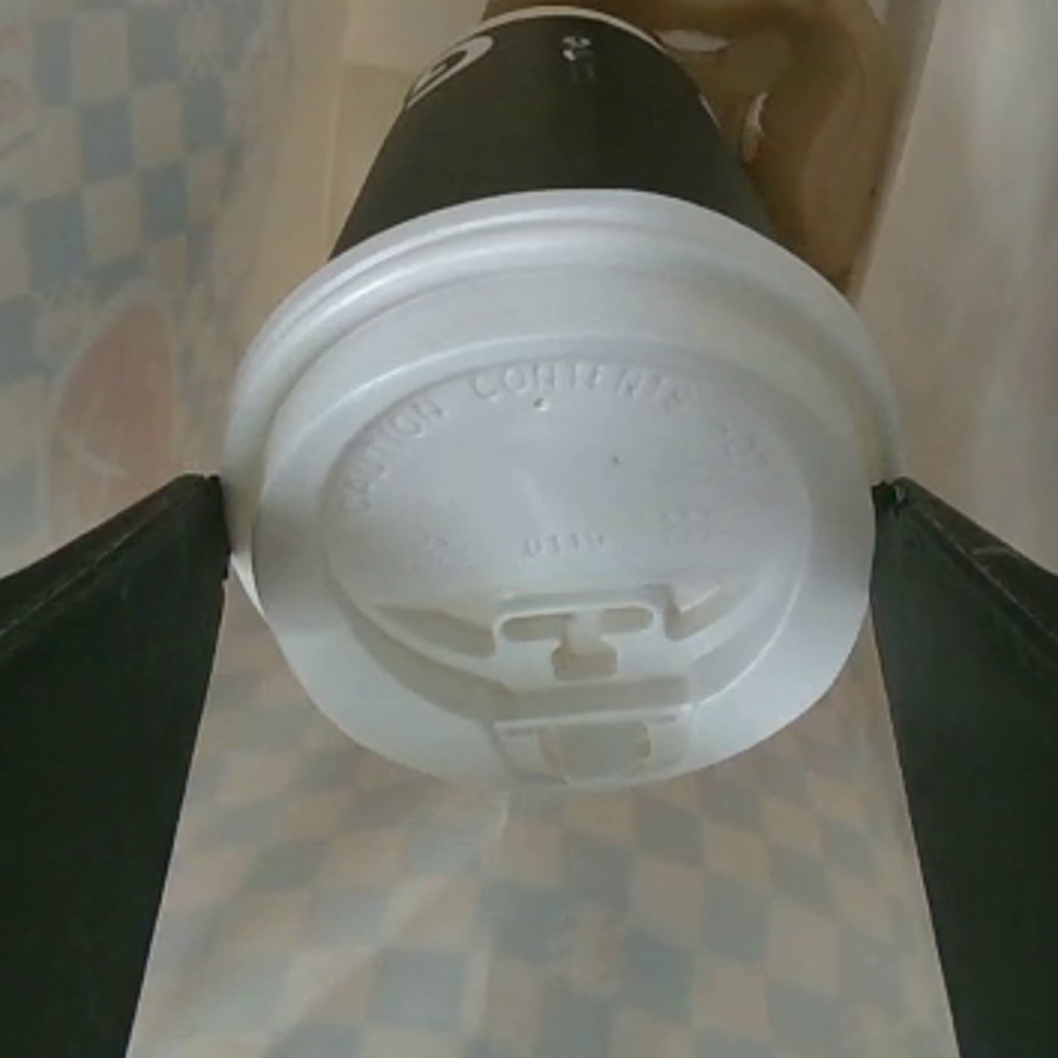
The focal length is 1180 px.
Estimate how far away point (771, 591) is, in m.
0.14
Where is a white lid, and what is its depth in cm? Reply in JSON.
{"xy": [564, 445], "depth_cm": 13.0}
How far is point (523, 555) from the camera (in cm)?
13.8
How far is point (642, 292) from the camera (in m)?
0.13
